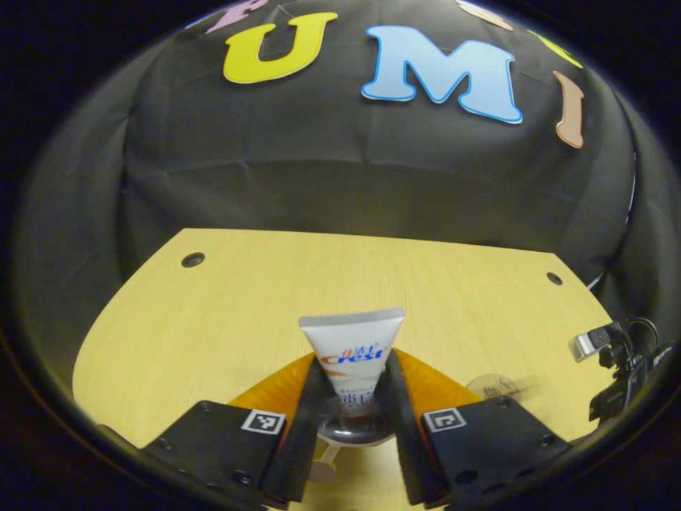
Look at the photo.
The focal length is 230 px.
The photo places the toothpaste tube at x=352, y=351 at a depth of 9.5 cm.
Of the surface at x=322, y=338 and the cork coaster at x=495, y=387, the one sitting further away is the cork coaster at x=495, y=387.
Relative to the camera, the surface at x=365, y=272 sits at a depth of 43.4 cm.
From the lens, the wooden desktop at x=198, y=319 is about 30.4 cm away.
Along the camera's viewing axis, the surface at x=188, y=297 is 34.5 cm out.
